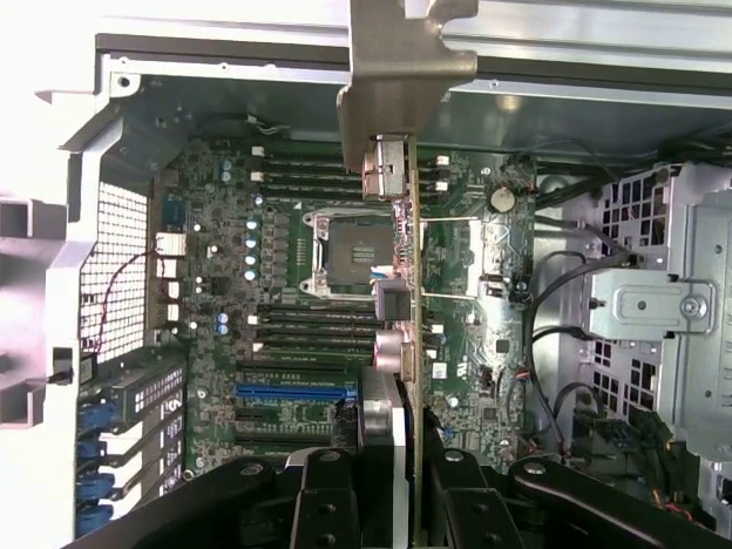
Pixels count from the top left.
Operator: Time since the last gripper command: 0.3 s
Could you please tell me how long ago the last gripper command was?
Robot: 0.3 s
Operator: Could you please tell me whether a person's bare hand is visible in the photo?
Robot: No, none is visible.
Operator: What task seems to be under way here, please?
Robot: Installing or removing a computer expansion card.
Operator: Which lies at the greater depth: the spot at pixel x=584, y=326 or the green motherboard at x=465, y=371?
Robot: the green motherboard at x=465, y=371
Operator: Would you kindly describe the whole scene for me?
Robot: The view looks down into an open metal computer case with a green circuit board inside, fitted with a processor socket and several long slots, one of them blue. Black gripper fingers at the bottom edge hold an upright circuit card with a metal bracket over the board. Dark cables and metal panels with rectangular openings are on the right, and a white mesh grille is on the left.
